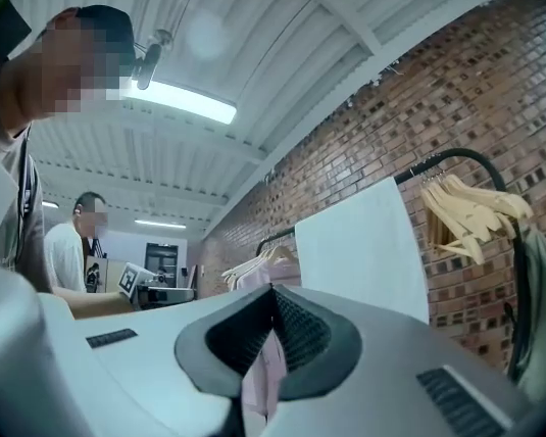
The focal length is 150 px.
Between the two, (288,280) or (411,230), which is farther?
(288,280)

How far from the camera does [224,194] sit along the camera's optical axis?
302.6cm

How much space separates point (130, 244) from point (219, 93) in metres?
5.787

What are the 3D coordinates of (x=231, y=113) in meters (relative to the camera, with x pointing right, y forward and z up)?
(-0.331, 1.042, 0.821)

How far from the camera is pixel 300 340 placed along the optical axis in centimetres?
8.1

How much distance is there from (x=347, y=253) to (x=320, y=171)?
82.7 centimetres

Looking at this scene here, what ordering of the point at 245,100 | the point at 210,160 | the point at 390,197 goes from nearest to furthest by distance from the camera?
the point at 390,197 < the point at 245,100 < the point at 210,160

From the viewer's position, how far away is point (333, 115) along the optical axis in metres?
1.046

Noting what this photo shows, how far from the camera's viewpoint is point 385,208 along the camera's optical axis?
373mm

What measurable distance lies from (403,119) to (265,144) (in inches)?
63.20

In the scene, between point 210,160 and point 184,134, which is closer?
point 184,134

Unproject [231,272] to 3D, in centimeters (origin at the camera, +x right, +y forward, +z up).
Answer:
(-19.8, 70.7, -25.7)

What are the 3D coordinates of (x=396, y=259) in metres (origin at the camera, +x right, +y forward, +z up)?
(0.317, 0.332, -0.110)

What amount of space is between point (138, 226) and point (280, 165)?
4.005m

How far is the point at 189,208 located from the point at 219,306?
3.897 m

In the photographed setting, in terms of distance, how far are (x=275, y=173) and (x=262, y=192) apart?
0.289 meters

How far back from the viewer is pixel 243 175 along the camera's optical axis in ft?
7.957

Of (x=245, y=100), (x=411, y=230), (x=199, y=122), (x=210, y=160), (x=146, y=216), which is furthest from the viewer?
(x=146, y=216)

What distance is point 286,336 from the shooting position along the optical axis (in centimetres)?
9.2

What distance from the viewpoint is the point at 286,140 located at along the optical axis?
153.6 cm

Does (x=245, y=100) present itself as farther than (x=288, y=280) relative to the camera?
Yes

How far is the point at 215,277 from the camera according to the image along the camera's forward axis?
9.679 ft

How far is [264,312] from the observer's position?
100 millimetres
